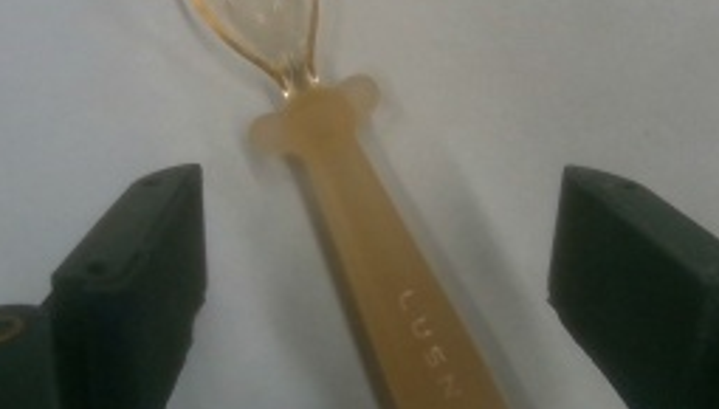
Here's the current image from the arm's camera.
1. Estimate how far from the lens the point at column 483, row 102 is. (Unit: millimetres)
It's roughly 133mm from the lens.
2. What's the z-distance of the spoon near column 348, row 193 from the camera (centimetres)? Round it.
Roughly 12cm.
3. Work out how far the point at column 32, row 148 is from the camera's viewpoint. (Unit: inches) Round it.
Roughly 5in.
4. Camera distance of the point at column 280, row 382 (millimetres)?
Depth: 124mm.
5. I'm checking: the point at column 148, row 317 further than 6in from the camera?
Nope.
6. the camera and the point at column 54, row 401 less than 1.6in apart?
Nope.
